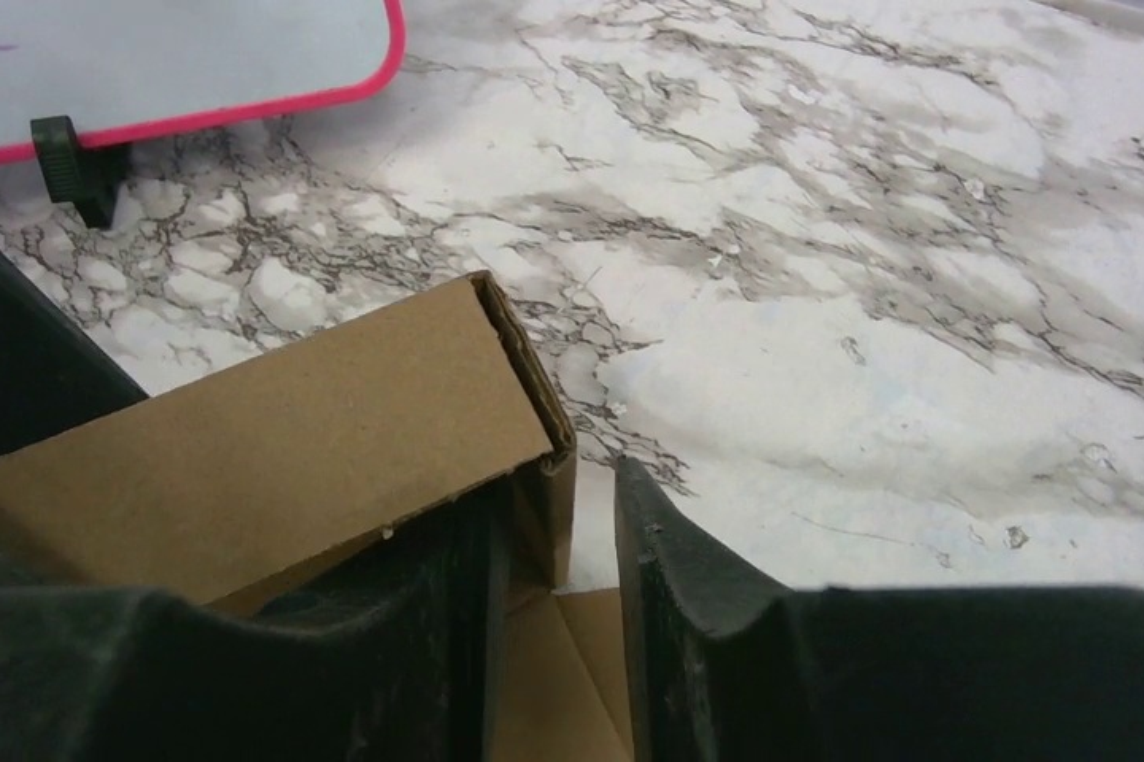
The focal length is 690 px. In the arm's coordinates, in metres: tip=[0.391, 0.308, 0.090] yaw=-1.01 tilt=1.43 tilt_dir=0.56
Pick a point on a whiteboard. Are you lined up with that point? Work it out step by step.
Whiteboard: pixel (153, 67)
Going straight down, the gripper lands at: (571, 571)
Offset right in the image ≈ -0.159 m
Offset up in the image ≈ 0.176 m
Image right, in the arm's axes = (cos(yaw), sin(yaw)) = (cos(-1.01), sin(-1.01)) = (0.532, -0.847)
Image up, in the arm's axes = (-sin(yaw), cos(yaw)) = (0.847, 0.532)
Move = offset right × image right + offset up × image up = -0.159 × (0.532, -0.847) + 0.176 × (0.847, 0.532) = (0.064, 0.228) m
Target = tip + move = (0.391, 0.308) + (0.064, 0.228) = (0.455, 0.536) m
Distance to move = √(0.064² + 0.228²) = 0.237 m
Lined up (within 0.02 m)? 0.237 ≥ 0.02, so no
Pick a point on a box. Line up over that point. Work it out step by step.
Box: pixel (251, 475)
Going straight down, the gripper lands at: (571, 571)
Offset right in the image ≈ -0.038 m
Offset up in the image ≈ -0.025 m, ignoring height (the point only appears above the landing spot because of the viewpoint)
Image right, in the arm's axes = (cos(yaw), sin(yaw)) = (cos(-1.01), sin(-1.01)) = (0.532, -0.847)
Image up, in the arm's axes = (-sin(yaw), cos(yaw)) = (0.847, 0.532)
Move = offset right × image right + offset up × image up = -0.038 × (0.532, -0.847) + (-0.025) × (0.847, 0.532) = (-0.041, 0.019) m
Target = tip + move = (0.391, 0.308) + (-0.041, 0.019) = (0.350, 0.327) m
Distance to move = √((-0.041)² + 0.019²) = 0.045 m
Lined up to begin with (within 0.02 m)? 0.045 ≥ 0.02, so no
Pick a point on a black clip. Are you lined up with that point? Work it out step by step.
Black clip: pixel (83, 170)
Going straight down, the gripper lands at: (571, 571)
Offset right in the image ≈ -0.186 m
Offset up in the image ≈ 0.144 m
Image right, in the arm's axes = (cos(yaw), sin(yaw)) = (cos(-1.01), sin(-1.01)) = (0.532, -0.847)
Image up, in the arm's axes = (-sin(yaw), cos(yaw)) = (0.847, 0.532)
Move = offset right × image right + offset up × image up = -0.186 × (0.532, -0.847) + 0.144 × (0.847, 0.532) = (0.023, 0.234) m
Target = tip + move = (0.391, 0.308) + (0.023, 0.234) = (0.414, 0.542) m
Distance to move = √(0.023² + 0.234²) = 0.235 m
Lined up (within 0.02 m)? 0.235 ≥ 0.02, so no
